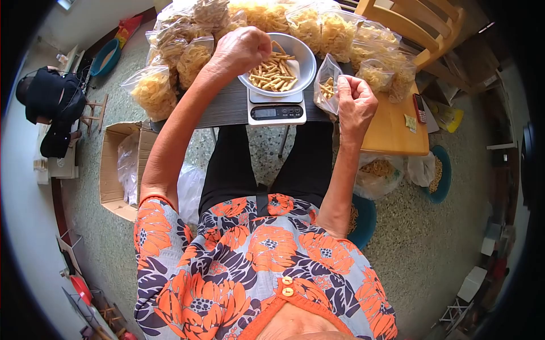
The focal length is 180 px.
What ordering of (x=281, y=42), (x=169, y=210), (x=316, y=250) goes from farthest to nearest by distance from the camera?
(x=281, y=42)
(x=316, y=250)
(x=169, y=210)

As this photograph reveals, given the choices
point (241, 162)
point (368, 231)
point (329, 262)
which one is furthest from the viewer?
point (368, 231)

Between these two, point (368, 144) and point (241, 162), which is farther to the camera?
point (241, 162)

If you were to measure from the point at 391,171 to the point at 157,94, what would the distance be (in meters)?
1.025

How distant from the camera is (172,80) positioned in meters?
0.361

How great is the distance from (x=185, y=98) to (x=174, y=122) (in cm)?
3.8

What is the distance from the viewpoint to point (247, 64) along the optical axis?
0.222 metres

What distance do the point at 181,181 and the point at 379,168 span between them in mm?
1025

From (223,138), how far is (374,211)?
33.59 inches

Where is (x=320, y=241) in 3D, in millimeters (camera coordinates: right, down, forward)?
(97, 145, 302)

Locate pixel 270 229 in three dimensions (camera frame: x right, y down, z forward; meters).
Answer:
(0.002, 0.110, 0.289)

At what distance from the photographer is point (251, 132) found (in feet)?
3.043

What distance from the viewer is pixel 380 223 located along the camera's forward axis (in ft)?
3.128

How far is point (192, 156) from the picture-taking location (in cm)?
92.1

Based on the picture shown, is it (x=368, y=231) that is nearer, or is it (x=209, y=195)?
(x=209, y=195)

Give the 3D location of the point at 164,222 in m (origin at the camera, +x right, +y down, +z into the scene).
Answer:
(-0.140, 0.075, 0.193)

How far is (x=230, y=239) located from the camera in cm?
28.4

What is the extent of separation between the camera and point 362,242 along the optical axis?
875 millimetres

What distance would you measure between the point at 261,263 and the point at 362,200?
0.873 metres

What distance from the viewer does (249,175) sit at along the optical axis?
0.608 metres

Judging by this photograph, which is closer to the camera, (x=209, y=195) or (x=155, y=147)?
(x=155, y=147)

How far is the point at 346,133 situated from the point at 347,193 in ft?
0.382

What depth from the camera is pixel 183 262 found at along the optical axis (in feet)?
0.527
